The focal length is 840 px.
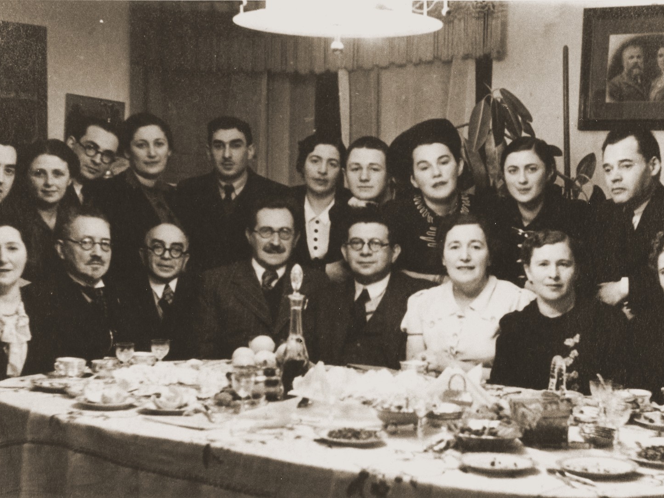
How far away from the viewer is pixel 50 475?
2.81 m

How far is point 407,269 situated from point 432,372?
1.00 metres

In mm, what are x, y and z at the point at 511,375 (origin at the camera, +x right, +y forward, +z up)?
(818, 3795, -578)

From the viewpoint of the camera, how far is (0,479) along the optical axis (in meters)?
2.99

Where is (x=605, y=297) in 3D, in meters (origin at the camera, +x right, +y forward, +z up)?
(1.22, 3.70, -0.22)

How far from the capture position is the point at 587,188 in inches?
148

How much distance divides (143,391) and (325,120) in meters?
1.88

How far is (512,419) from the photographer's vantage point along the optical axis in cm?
235

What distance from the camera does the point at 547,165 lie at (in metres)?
3.83

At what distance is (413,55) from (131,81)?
1.49m

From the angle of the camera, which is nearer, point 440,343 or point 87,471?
point 87,471

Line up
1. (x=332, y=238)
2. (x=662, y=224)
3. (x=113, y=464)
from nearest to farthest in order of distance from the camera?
(x=113, y=464), (x=662, y=224), (x=332, y=238)

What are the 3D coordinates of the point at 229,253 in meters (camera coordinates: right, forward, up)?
(-0.53, 4.39, -0.03)

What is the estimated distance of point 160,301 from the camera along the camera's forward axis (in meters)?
4.43

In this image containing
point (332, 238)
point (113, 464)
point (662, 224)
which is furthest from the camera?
point (332, 238)

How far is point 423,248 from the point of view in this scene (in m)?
4.07

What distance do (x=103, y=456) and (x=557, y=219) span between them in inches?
88.9

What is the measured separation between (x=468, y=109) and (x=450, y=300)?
3.03 feet

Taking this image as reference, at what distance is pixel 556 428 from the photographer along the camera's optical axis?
2286 mm

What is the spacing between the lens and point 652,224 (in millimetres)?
3627

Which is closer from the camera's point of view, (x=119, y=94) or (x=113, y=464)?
(x=113, y=464)

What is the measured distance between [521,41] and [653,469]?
2334 millimetres

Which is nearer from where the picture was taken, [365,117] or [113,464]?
[113,464]
